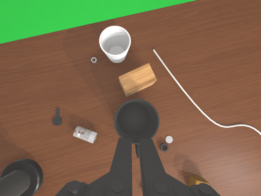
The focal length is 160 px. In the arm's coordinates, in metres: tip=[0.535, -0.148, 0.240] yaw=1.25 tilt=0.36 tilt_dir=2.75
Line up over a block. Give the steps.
Block: at (137, 79)
Going straight down, the gripper lands at: (127, 119)
Offset right in the picture ~ 0.019 m
Offset up in the picture ~ 0.089 m
Picture right, in the arm's axes = (cos(yaw), sin(yaw)) = (cos(1.25), sin(1.25)) = (0.315, 0.949)
Picture up, in the arm's axes = (-sin(yaw), cos(yaw)) = (-0.949, 0.315)
Move = offset right * picture right + offset up * picture up = 0.019 * (0.315, 0.949) + 0.089 * (-0.949, 0.315) = (-0.078, 0.046) m
Goal = tip + move = (0.535, -0.148) + (-0.078, 0.046) = (0.457, -0.102) m
Distance to move = sqrt((-0.078)**2 + 0.046**2) = 0.091 m
Lined up before moving (within 0.02 m)? 0.091 >= 0.02, so no
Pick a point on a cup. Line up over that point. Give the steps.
Cup: at (115, 43)
Going straight down, the gripper lands at: (127, 119)
Offset right in the picture ~ -0.036 m
Offset up in the picture ~ 0.189 m
Picture right, in the arm's axes = (cos(yaw), sin(yaw)) = (cos(1.25), sin(1.25)) = (0.315, 0.949)
Picture up, in the arm's axes = (-sin(yaw), cos(yaw)) = (-0.949, 0.315)
Move = offset right * picture right + offset up * picture up = -0.036 * (0.315, 0.949) + 0.189 * (-0.949, 0.315) = (-0.191, 0.025) m
Goal = tip + move = (0.535, -0.148) + (-0.191, 0.025) = (0.344, -0.123) m
Distance to move = sqrt((-0.191)**2 + 0.025**2) = 0.193 m
Lined up before moving (within 0.02 m)? 0.193 >= 0.02, so no
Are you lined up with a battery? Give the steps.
Battery: at (84, 134)
Going straight down, the gripper lands at: (127, 119)
Offset right in the picture ~ -0.098 m
Offset up in the picture ~ -0.036 m
Picture right, in the arm's axes = (cos(yaw), sin(yaw)) = (cos(1.25), sin(1.25)) = (0.315, 0.949)
Picture up, in the arm's axes = (-sin(yaw), cos(yaw)) = (-0.949, 0.315)
Move = offset right * picture right + offset up * picture up = -0.098 * (0.315, 0.949) + (-0.036) * (-0.949, 0.315) = (0.003, -0.104) m
Goal = tip + move = (0.535, -0.148) + (0.003, -0.104) = (0.538, -0.252) m
Distance to move = sqrt(0.003**2 + (-0.104)**2) = 0.104 m
Lined up (within 0.02 m)? 0.104 >= 0.02, so no
